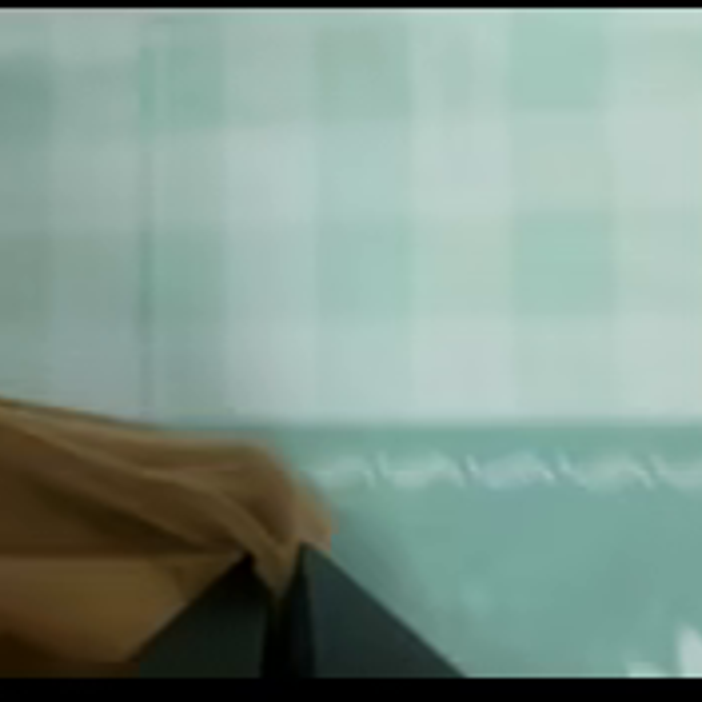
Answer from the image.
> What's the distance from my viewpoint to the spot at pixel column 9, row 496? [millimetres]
351 mm.
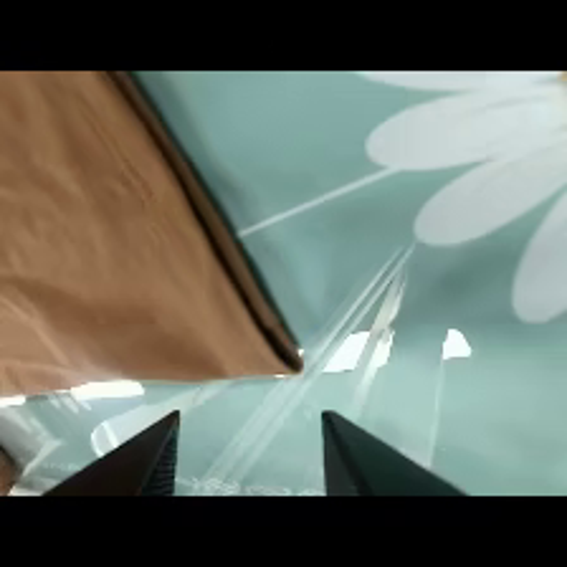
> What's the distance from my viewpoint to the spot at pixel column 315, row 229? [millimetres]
163 mm.
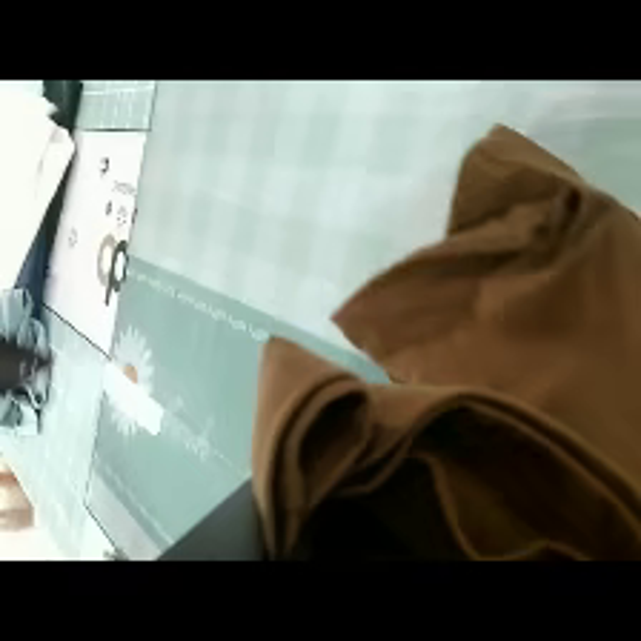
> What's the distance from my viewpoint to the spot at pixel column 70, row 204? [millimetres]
982 mm.
